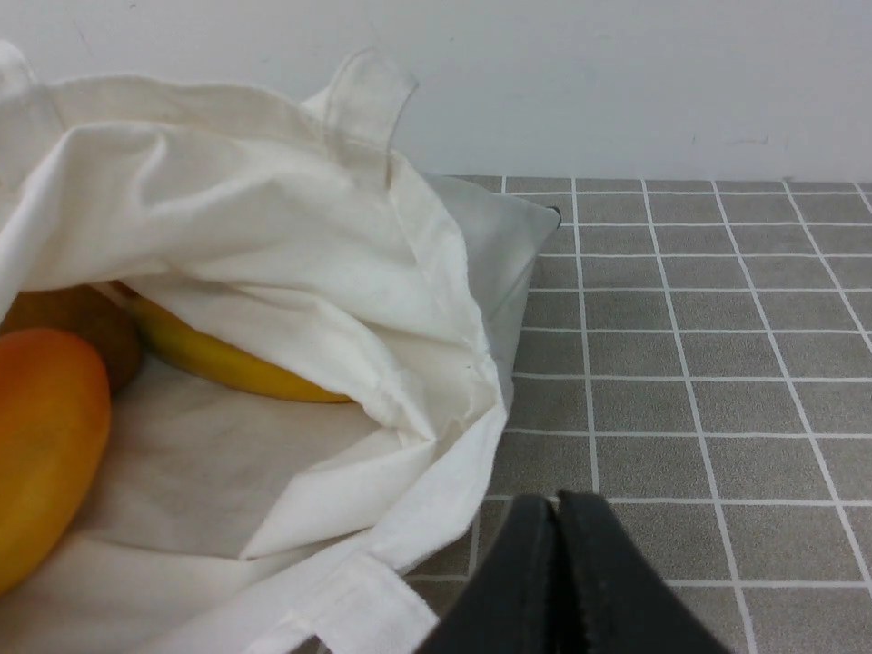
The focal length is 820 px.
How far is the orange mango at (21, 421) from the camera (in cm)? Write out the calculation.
Physical size ≈ 10.2 cm
Endpoints: (21, 331), (21, 582)
Size in pixels = 582 - 331 = 251 px
Distance = focal length * physical size / size in pixels = 820 * 10.2 / 251 = 33.3 cm
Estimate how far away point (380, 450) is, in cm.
33.9
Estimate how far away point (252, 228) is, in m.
0.343
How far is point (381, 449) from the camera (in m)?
0.341
